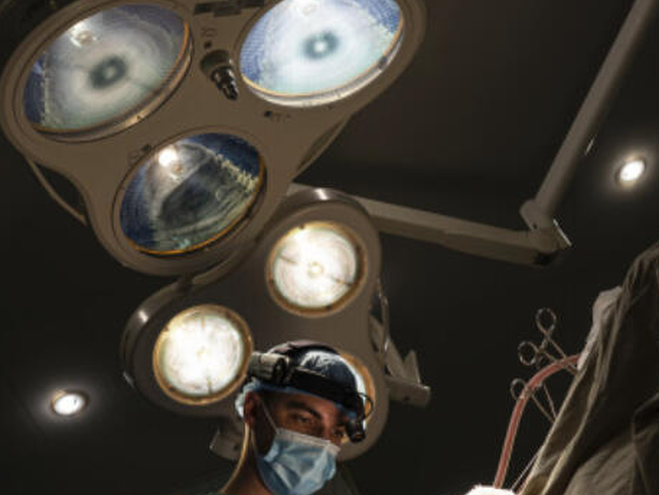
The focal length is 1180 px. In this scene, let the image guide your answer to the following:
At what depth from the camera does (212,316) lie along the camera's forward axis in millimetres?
2728

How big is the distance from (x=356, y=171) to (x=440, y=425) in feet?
3.95

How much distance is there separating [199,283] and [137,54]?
1.97 ft

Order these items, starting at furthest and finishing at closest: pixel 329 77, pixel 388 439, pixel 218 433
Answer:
pixel 388 439, pixel 218 433, pixel 329 77

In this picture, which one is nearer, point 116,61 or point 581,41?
point 116,61

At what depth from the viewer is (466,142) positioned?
329 cm

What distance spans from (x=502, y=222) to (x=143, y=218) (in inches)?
55.6

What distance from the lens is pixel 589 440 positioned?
2.03 m

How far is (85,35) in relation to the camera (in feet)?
7.15

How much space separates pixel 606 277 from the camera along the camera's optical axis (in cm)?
379

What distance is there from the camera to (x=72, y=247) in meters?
3.08

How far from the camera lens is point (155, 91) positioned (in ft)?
7.47

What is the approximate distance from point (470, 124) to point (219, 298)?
943 mm

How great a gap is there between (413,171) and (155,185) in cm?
105

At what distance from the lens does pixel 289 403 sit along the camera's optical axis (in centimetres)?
290

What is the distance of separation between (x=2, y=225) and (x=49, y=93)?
2.87 ft

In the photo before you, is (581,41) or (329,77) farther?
(581,41)

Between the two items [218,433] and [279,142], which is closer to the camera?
[279,142]

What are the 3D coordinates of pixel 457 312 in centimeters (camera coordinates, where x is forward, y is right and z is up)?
(372, 41, -21)

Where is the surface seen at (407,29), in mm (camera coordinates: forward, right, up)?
(2314, 151, 414)

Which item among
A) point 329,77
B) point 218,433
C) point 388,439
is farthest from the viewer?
point 388,439

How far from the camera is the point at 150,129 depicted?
230cm

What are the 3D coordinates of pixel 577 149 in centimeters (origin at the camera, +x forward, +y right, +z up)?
(299, 62, 24)
